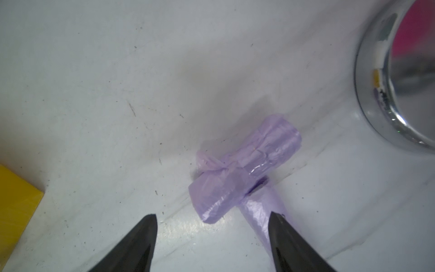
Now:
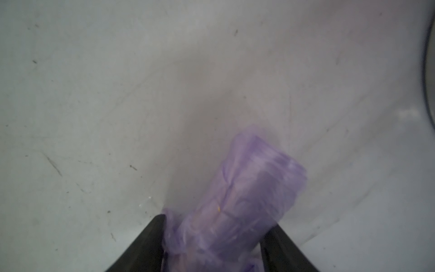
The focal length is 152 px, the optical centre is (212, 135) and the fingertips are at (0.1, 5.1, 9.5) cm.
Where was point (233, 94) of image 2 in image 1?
[247, 78]
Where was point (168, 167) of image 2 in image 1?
[203, 118]
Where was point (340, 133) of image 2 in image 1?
[308, 108]
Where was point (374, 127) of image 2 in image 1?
[327, 107]
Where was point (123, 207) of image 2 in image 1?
[170, 141]
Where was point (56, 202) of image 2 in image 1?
[128, 133]
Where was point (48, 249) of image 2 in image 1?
[115, 166]
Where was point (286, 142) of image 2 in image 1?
[276, 110]
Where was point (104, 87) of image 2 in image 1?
[172, 66]
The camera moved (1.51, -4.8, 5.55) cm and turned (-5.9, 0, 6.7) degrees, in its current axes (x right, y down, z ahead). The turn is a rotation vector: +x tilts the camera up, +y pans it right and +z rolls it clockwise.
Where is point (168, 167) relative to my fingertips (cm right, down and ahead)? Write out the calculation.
Match in image 1: (203, 118)
Lens distortion: small
Corrected for the turn = (203, 118) rotated by (5.9, 0, -6.7) degrees = (200, 103)
Parallax in y = 103 - 167 = -64 px
Pixels from centre = 103 - 135 = -32 px
Depth = (focal length * move down - pixels from centre * move ahead) / parallax = (152 * (-4.8) - (-32) * 5.55) / (-64) = (-729.6 - (-177.6)) / (-64) = -552 / (-64) = 8.6 cm
Right of the camera = (x - centre x) * depth / focal length = (168 - 212) * 8.6 / 152 = -2.5 cm
Down from the camera = (y - centre y) * depth / focal length = (167 - 135) * 8.6 / 152 = 1.8 cm
From the fingertips = (right, down, depth) - fingertips = (-2.5, 1.8, 8.6) - (0.1, 5.1, 9.5) = (-2.6, -3.3, -0.9) cm
Would closing now pinch that exact spot? no
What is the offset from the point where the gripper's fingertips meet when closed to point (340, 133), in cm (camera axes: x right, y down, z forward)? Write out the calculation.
Match in image 1: (308, 108)
Lens distortion: small
Corrected for the turn = (308, 108) rotated by (5.9, 0, -6.7) degrees = (306, 80)
Parallax in y = 80 - 133 = -53 px
Pixels from centre = 80 - 135 = -55 px
Depth = (focal length * move down - pixels from centre * move ahead) / parallax = (152 * (-4.8) - (-55) * 5.55) / (-53) = (-729.6 - (-305.25)) / (-53) = -424.35 / (-53) = 8.0 cm
Right of the camera = (x - centre x) * depth / focal length = (340 - 212) * 8.0 / 152 = 6.7 cm
Down from the camera = (y - centre y) * depth / focal length = (133 - 135) * 8.0 / 152 = -0.1 cm
From the fingertips = (right, down, depth) - fingertips = (6.7, -0.1, 8.0) - (0.1, 5.1, 9.5) = (6.6, -5.2, -1.5) cm
Would closing now pinch that exact spot? no
